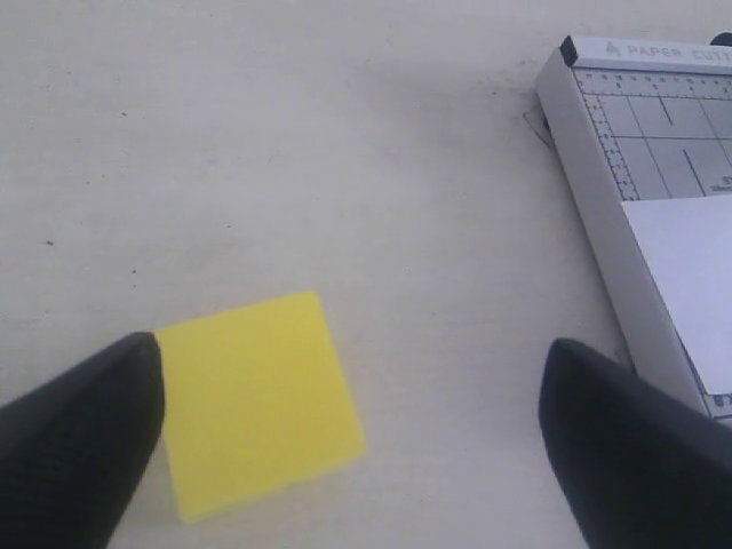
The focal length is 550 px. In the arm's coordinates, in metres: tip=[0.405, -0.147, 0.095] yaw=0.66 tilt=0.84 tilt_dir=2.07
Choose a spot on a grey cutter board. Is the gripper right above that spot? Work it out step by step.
Grey cutter board: pixel (638, 109)
Where the gripper would land: (312, 429)
Error right in the picture ≈ 0.183 m
Error up in the picture ≈ 0.190 m
Picture right, in the arm's axes = (cos(yaw), sin(yaw)) = (cos(0.66), sin(0.66)) = (0.790, 0.613)
Picture up, in the arm's axes = (-sin(yaw), cos(yaw)) = (-0.613, 0.790)
Move = error right × picture right + error up × picture up = 0.183 × (0.790, 0.613) + 0.190 × (-0.613, 0.790) = (0.028, 0.262) m
Target = tip + move = (0.405, -0.147) + (0.028, 0.262) = (0.433, 0.115) m
Distance to move = √(0.028² + 0.262²) = 0.263 m
Lined up (within 0.02 m)? 0.263 ≥ 0.02, so no
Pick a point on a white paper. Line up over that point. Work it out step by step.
White paper: pixel (682, 233)
Where the gripper would land: (312, 429)
Error right in the picture ≈ 0.186 m
Error up in the picture ≈ 0.108 m
Picture right, in the arm's axes = (cos(yaw), sin(yaw)) = (cos(0.66), sin(0.66)) = (0.790, 0.613)
Picture up, in the arm's axes = (-sin(yaw), cos(yaw)) = (-0.613, 0.790)
Move = error right × picture right + error up × picture up = 0.186 × (0.790, 0.613) + 0.108 × (-0.613, 0.790) = (0.081, 0.199) m
Target = tip + move = (0.405, -0.147) + (0.081, 0.199) = (0.486, 0.052) m
Distance to move = √(0.081² + 0.199²) = 0.215 m
Lined up before moving (within 0.02 m)? 0.215 ≥ 0.02, so no
